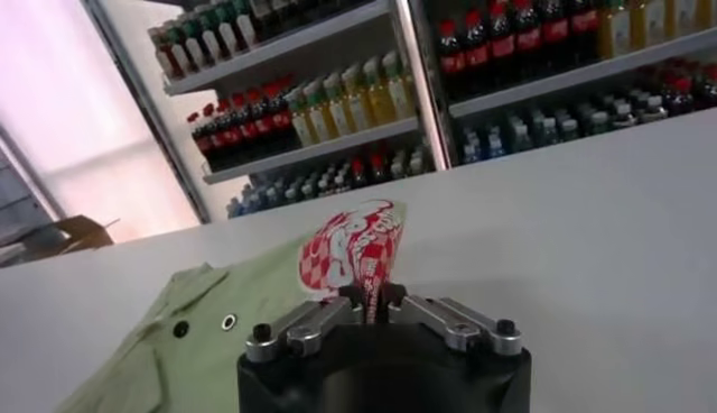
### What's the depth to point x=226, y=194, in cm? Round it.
225 centimeters

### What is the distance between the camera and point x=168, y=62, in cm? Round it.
133 centimeters

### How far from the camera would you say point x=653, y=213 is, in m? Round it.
0.31 meters

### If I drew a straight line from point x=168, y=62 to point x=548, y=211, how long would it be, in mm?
1412 millimeters

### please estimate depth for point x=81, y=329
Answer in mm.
475 millimeters

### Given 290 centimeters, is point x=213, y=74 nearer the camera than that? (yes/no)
yes

